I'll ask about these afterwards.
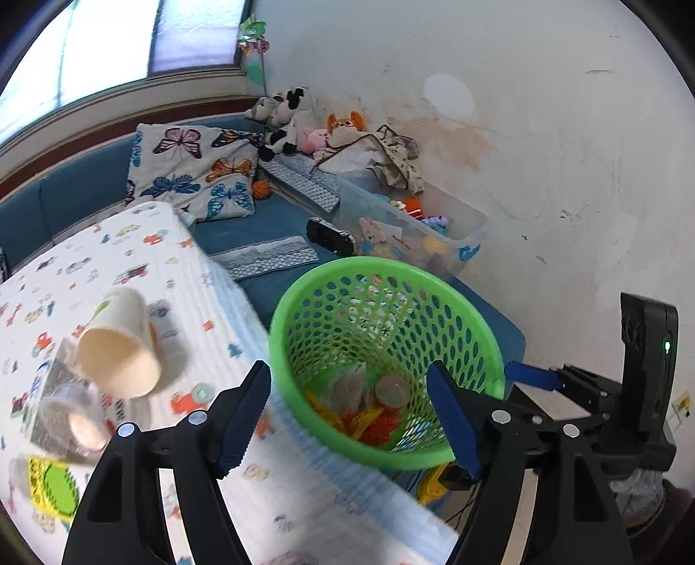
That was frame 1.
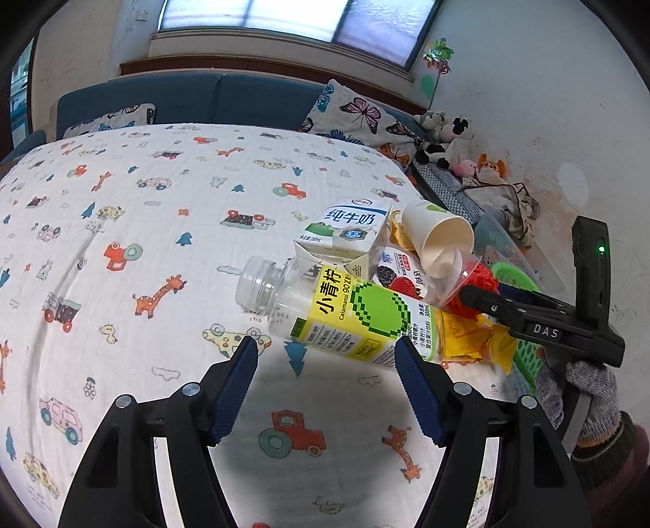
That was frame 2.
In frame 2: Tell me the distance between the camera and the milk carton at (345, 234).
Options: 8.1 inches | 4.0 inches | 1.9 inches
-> 8.1 inches
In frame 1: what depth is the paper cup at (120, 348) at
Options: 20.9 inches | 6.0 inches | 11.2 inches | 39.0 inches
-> 6.0 inches
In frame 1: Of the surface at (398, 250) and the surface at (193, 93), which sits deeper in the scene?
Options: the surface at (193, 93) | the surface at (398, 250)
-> the surface at (193, 93)
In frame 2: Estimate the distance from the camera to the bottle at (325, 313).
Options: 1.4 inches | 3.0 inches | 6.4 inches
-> 6.4 inches
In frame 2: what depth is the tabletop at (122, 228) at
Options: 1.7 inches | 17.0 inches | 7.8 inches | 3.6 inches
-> 7.8 inches
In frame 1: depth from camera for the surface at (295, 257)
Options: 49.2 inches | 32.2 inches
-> 32.2 inches
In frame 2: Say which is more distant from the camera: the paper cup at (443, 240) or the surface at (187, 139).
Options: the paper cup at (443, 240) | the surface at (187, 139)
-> the surface at (187, 139)
